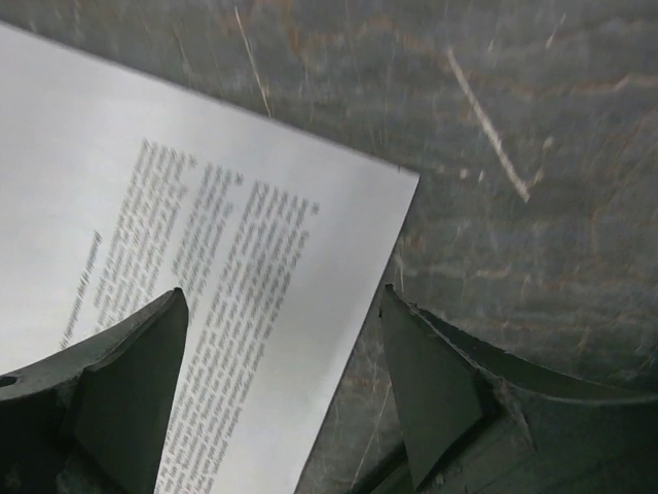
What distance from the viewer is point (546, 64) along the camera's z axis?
0.605 ft

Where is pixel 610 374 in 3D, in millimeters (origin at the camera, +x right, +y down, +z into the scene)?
(116, 53, 195)

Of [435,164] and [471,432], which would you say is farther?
[435,164]

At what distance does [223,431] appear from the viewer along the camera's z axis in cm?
19.6

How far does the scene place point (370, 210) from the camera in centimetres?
18.8

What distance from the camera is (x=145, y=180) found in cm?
18.7

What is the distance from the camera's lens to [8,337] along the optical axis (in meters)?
0.19

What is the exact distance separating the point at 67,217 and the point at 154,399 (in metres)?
0.12

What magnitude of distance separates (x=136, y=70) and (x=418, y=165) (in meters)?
0.13

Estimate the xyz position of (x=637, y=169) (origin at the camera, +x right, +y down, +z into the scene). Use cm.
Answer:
(12.2, -3.1, 18.8)

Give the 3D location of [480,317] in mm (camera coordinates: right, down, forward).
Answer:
(63, 30, 193)

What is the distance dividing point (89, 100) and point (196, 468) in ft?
0.56

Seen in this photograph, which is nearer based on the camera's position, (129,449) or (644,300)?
(129,449)

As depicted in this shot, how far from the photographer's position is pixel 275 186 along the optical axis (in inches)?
7.39

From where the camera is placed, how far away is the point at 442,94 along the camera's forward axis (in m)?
0.18

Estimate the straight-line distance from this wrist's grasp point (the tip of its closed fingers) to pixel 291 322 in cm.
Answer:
4.6

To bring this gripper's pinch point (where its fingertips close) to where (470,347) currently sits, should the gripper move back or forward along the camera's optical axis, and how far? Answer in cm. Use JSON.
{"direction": "back", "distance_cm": 5.2}

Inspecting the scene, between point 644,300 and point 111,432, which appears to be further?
point 644,300

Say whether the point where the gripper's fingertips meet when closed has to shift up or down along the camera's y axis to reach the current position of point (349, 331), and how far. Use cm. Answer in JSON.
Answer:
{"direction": "down", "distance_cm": 1.9}

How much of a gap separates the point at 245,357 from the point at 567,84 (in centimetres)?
17.3

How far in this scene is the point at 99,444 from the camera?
7.5 centimetres

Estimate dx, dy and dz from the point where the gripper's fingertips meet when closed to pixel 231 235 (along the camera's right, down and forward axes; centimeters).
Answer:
(-2.6, -2.2, 4.0)

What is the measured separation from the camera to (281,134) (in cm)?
18.6

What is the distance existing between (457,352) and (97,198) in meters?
0.17

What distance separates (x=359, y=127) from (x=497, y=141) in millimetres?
56
